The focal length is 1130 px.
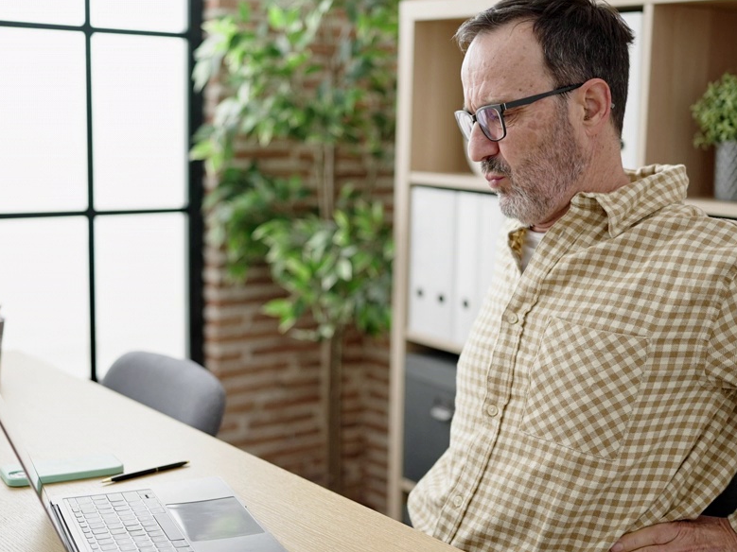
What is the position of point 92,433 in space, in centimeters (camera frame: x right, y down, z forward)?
(-48, 27, 199)

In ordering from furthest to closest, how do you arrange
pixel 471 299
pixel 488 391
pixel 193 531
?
pixel 471 299, pixel 488 391, pixel 193 531

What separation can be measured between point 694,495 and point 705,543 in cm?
9

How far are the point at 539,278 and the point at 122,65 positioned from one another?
2203mm

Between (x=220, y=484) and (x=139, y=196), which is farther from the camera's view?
(x=139, y=196)

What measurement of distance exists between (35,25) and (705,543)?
8.45 feet

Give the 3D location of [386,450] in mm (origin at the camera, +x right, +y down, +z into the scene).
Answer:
(65, 629, 4056)

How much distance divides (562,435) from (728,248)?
0.36 m

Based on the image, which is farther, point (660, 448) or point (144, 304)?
point (144, 304)

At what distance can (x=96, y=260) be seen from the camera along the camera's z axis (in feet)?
11.9

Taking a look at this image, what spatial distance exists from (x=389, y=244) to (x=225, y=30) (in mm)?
782

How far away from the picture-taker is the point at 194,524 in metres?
1.50

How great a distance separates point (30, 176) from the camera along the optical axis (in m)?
3.46

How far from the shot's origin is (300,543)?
145cm

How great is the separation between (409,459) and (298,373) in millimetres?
935

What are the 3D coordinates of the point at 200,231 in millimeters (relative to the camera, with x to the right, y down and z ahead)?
(-556, -148, 3783)

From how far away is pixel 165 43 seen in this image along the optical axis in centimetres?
366

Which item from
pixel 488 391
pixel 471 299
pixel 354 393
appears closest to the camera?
pixel 488 391

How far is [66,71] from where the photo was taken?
348 centimetres

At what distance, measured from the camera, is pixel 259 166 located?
12.2 feet

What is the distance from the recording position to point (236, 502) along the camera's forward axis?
1.58m

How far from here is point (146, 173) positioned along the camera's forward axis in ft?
12.1

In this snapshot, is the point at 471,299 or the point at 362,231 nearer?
the point at 471,299
